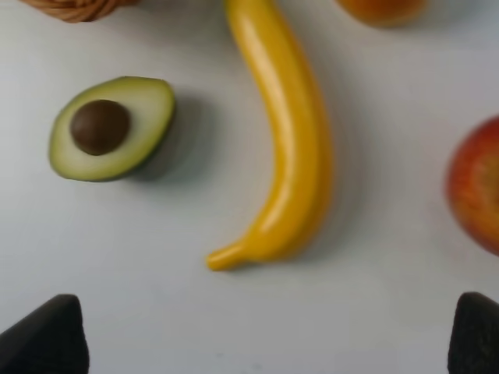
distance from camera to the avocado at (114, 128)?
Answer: 29.6 centimeters
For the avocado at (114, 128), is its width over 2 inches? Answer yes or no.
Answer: yes
